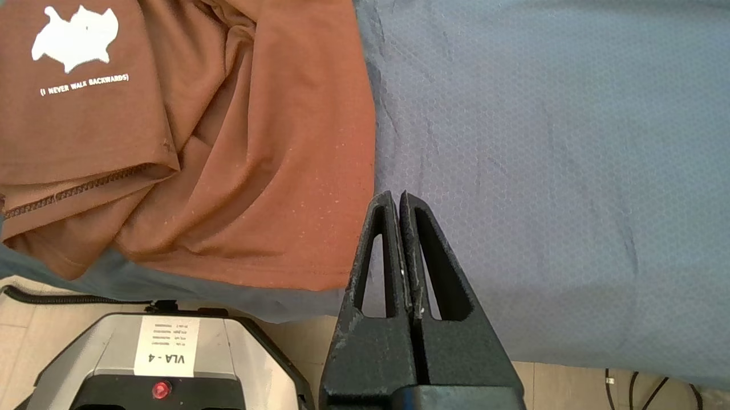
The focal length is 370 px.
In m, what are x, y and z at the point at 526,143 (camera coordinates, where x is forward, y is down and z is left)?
(0.363, -0.062, -0.158)

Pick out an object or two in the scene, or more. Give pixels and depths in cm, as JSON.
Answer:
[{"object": "slate-blue cover", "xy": [542, 143], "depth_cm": 36.3}]

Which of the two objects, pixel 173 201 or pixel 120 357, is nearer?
pixel 173 201

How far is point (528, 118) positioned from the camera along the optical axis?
14.62 inches

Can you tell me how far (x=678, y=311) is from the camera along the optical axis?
331 millimetres

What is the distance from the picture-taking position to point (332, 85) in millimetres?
358

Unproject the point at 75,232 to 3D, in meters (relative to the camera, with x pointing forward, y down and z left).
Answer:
(0.322, 0.024, 0.259)

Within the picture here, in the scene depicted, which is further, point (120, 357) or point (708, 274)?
point (120, 357)

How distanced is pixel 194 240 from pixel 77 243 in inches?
4.08

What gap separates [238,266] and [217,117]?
0.15 meters

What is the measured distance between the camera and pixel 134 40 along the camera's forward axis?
0.34 meters

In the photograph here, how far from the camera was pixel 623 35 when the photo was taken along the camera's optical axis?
0.40 m

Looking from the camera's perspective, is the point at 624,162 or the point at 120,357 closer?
the point at 624,162

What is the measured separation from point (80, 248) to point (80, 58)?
170mm

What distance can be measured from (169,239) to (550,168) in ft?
1.18

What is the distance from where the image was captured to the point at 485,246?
1.094 ft

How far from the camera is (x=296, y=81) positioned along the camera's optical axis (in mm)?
354

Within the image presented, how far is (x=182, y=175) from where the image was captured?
336 millimetres
